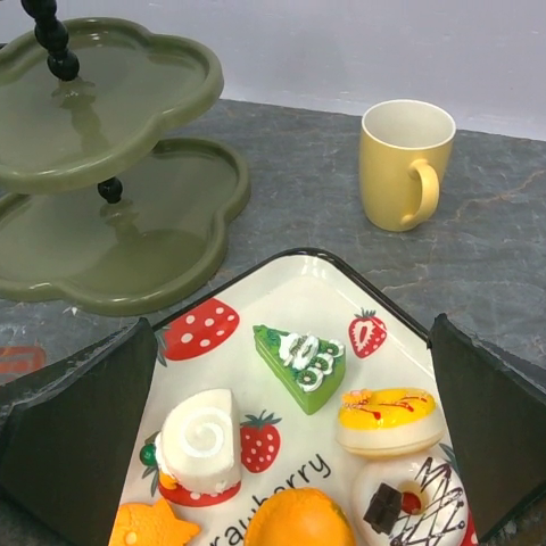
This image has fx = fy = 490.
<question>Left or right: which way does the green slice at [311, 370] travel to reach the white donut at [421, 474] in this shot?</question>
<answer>right</answer>
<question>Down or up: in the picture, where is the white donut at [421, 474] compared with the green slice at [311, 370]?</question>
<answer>down</answer>
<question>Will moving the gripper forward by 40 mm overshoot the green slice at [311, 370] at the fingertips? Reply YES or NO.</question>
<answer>NO</answer>
